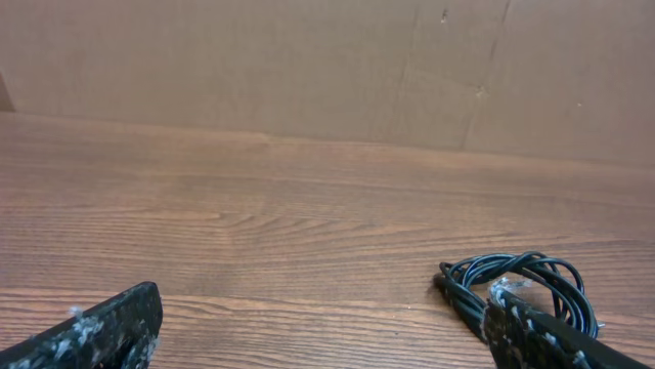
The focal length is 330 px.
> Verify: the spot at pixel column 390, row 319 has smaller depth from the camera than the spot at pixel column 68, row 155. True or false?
true
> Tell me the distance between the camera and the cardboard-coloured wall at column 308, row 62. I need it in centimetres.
56
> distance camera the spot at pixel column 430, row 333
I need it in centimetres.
28
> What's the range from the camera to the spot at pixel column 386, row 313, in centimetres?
30
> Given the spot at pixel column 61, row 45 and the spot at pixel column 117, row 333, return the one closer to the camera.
spot at pixel column 117, row 333
